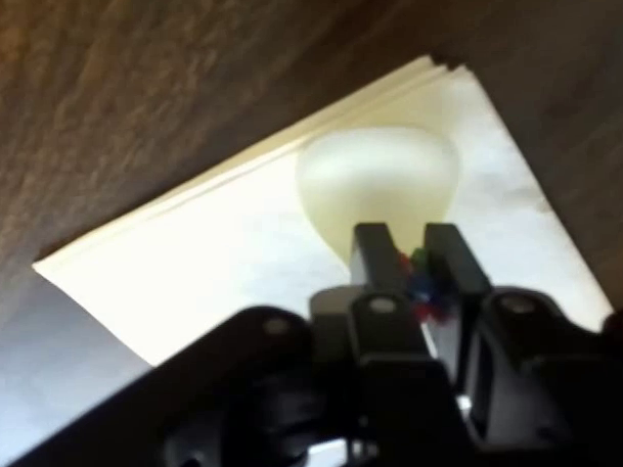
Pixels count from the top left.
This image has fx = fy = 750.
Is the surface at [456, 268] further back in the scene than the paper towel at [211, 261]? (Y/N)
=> N
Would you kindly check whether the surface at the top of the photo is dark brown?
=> Yes, it is dark brown.
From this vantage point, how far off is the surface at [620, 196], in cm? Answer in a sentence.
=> It's about 18.3 centimetres away.
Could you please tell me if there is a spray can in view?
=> No, there isn't one.
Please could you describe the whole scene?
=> A black gripper reaches in from the bottom of the photo, with small red, green and blue bits visible between its jaws. Just beyond the jaws is a smooth, pale yellowish rounded shape, over a folded white or cream stack that looks like paper or cloth. The stack rests on a dark brown surface that looks like wood, with a bright greyish patch at the lower left.
